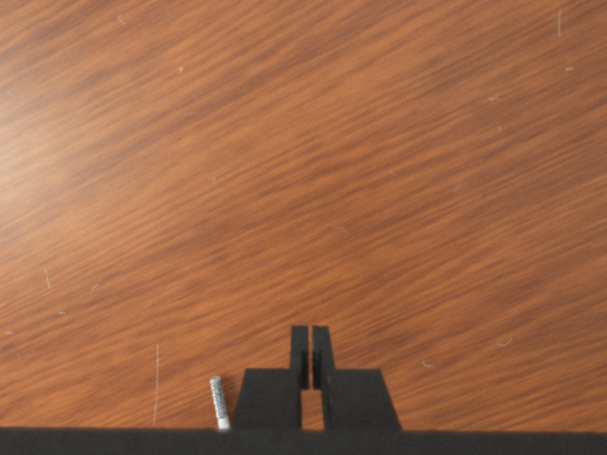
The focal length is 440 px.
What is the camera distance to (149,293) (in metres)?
0.239

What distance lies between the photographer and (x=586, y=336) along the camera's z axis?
0.231 metres

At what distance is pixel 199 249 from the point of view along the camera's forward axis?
234 millimetres

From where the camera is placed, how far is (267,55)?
21.8 cm

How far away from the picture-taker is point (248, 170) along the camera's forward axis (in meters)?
0.227

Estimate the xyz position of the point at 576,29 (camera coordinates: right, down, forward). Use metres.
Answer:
(0.125, -0.091, 0.210)

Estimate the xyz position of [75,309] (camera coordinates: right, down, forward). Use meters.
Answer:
(-0.129, 0.046, 0.243)

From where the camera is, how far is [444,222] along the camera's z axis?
0.226 meters

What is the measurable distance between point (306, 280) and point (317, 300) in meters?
0.012

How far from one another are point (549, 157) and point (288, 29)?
140 mm

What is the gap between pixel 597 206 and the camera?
221mm

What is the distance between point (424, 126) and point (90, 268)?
19.2 centimetres

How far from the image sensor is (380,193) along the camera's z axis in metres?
0.225

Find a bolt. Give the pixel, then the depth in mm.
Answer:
(219, 402), 240 mm

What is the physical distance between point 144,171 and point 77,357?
115 mm
